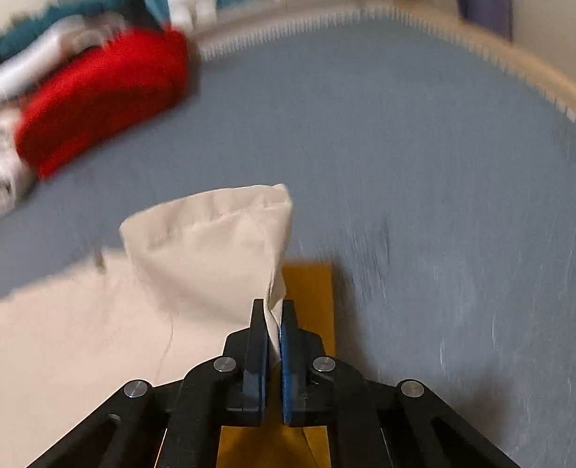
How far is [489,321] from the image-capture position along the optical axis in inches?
8.93

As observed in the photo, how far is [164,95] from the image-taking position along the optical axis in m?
0.623

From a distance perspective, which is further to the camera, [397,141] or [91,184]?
[91,184]

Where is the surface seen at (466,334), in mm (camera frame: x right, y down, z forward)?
(170, 95, 228)

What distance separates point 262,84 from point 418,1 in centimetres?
82.8

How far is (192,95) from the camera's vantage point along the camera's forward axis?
28.89 inches

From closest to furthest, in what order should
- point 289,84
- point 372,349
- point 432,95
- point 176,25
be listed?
point 372,349 → point 432,95 → point 289,84 → point 176,25

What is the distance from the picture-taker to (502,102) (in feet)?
1.358

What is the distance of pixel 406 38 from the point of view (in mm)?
690

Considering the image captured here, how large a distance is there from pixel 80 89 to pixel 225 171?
0.492 meters

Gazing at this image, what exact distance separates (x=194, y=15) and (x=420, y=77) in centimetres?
95.0

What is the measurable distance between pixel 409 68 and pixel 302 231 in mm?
506

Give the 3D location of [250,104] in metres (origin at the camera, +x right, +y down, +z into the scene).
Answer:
(-0.081, -0.286, 0.594)

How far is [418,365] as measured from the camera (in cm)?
22.5

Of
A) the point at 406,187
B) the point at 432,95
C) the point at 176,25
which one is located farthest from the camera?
the point at 176,25

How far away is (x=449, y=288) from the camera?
25.9 cm

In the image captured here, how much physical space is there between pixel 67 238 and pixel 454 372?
66.9cm

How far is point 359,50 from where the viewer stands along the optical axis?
675 mm

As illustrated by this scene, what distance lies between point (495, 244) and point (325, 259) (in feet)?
0.660

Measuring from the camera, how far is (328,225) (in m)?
0.343

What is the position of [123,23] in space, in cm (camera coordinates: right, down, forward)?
(-48.5, -63.8, 60.2)

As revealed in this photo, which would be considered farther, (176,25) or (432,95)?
(176,25)
